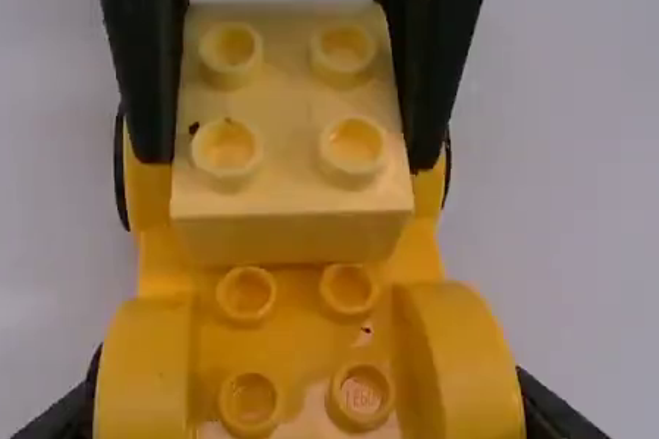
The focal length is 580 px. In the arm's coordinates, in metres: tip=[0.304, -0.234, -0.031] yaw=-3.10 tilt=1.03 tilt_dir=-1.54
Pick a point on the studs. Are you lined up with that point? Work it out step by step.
Studs: at (248, 294)
Going straight down, the gripper lands at: (307, 400)
Error right in the image ≈ -0.010 m
Error up in the image ≈ 0.010 m
Image right, in the arm's axes = (cos(yaw), sin(yaw)) = (cos(-3.10), sin(-3.10)) = (-0.999, -0.042)
Image up, in the arm's axes = (-sin(yaw), cos(yaw)) = (0.042, -0.999)
Move = error right × image right + error up × image up = -0.010 × (-0.999, -0.042) + 0.010 × (0.042, -0.999) = (0.010, -0.010) m
Goal = tip + move = (0.304, -0.234) + (0.010, -0.010) = (0.314, -0.244) m
Length of the move = √(0.010² + (-0.010)²) = 0.014 m
Lined up (within 0.02 m)? 0.014 < 0.02, so yes
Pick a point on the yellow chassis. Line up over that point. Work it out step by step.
Yellow chassis: at (298, 341)
Going straight down, the gripper lands at: (307, 400)
Error right in the image ≈ -0.002 m
Error up in the image ≈ 0.004 m
Image right, in the arm's axes = (cos(yaw), sin(yaw)) = (cos(-3.10), sin(-3.10)) = (-0.999, -0.042)
Image up, in the arm's axes = (-sin(yaw), cos(yaw)) = (0.042, -0.999)
Move = error right × image right + error up × image up = -0.002 × (-0.999, -0.042) + 0.004 × (0.042, -0.999) = (0.002, -0.004) m
Goal = tip + move = (0.304, -0.234) + (0.002, -0.004) = (0.306, -0.238) m
Length of the move = √(0.002² + (-0.004)²) = 0.004 m
Already lined up (within 0.02 m)? 0.004 < 0.02, so yes
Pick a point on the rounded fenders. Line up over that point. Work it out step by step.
Rounded fenders: at (461, 408)
Going straight down, the gripper lands at: (307, 400)
Error right in the image ≈ 0.018 m
Error up in the image ≈ -0.008 m
Image right, in the arm's axes = (cos(yaw), sin(yaw)) = (cos(-3.10), sin(-3.10)) = (-0.999, -0.042)
Image up, in the arm's axes = (-sin(yaw), cos(yaw)) = (0.042, -0.999)
Move = error right × image right + error up × image up = 0.018 × (-0.999, -0.042) + (-0.008) × (0.042, -0.999) = (-0.018, 0.007) m
Goal = tip + move = (0.304, -0.234) + (-0.018, 0.007) = (0.286, -0.227) m
Length of the move = √((-0.018)² + 0.007²) = 0.019 m
Already lined up (within 0.02 m)? 0.019 < 0.02, so yes
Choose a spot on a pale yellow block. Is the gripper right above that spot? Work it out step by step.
Pale yellow block: at (291, 106)
Going straight down, the gripper lands at: (307, 400)
Error right in the image ≈ -0.004 m
Error up in the image ≈ 0.031 m
Image right, in the arm's axes = (cos(yaw), sin(yaw)) = (cos(-3.10), sin(-3.10)) = (-0.999, -0.042)
Image up, in the arm's axes = (-sin(yaw), cos(yaw)) = (0.042, -0.999)
Move = error right × image right + error up × image up = -0.004 × (-0.999, -0.042) + 0.031 × (0.042, -0.999) = (0.005, -0.031) m
Goal = tip + move = (0.304, -0.234) + (0.005, -0.031) = (0.309, -0.265) m
Length of the move = √(0.005² + (-0.031)²) = 0.031 m
Lined up (within 0.02 m)? 0.031 ≥ 0.02, so no
